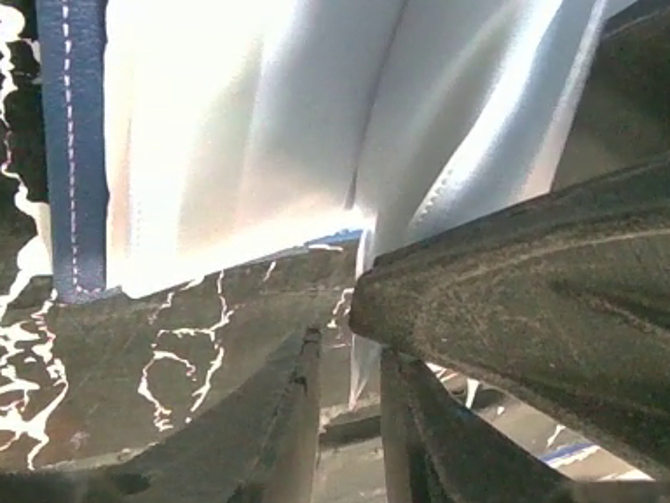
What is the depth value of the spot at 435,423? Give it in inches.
Approximately 3.8 in
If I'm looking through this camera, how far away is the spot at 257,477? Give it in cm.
Approximately 7.9 cm
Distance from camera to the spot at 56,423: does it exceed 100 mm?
Yes
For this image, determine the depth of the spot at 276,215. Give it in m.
Approximately 0.166 m
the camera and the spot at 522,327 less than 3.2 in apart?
No
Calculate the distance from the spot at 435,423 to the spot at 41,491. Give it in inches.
Approximately 2.6 in
